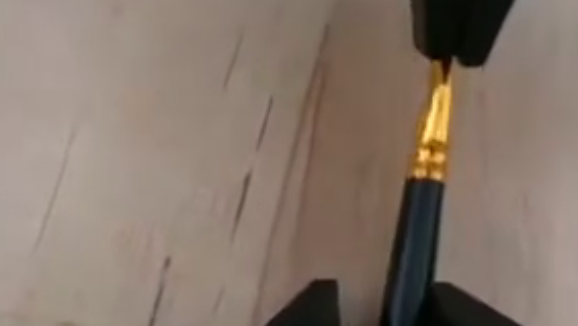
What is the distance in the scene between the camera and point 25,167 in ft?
0.379

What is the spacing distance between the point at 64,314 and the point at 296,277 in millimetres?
37

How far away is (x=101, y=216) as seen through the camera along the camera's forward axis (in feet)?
0.369

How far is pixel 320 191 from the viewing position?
0.378 ft

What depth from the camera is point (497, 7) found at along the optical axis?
92 millimetres

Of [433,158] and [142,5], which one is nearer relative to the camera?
[433,158]

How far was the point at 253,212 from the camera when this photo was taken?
0.113 meters

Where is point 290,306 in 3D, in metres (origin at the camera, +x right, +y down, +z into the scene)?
(0.000, 0.020, 0.093)

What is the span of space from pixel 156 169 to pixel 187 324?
0.028 m

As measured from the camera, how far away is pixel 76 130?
11.8cm

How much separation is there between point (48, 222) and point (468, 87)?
0.257 ft

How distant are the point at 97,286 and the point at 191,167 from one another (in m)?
0.025

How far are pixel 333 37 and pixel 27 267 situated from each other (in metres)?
0.068

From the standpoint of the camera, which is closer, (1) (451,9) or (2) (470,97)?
(1) (451,9)

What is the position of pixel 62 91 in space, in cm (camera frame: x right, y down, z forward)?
(-4.0, -1.3, 12.1)

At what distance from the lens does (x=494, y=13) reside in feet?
0.305

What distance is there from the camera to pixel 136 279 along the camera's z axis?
108 millimetres

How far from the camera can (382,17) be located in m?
0.129

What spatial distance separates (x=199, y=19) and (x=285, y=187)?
3.7 cm

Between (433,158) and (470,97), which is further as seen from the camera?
(470,97)

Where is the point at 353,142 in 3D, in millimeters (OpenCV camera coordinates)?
(12, -4, 119)
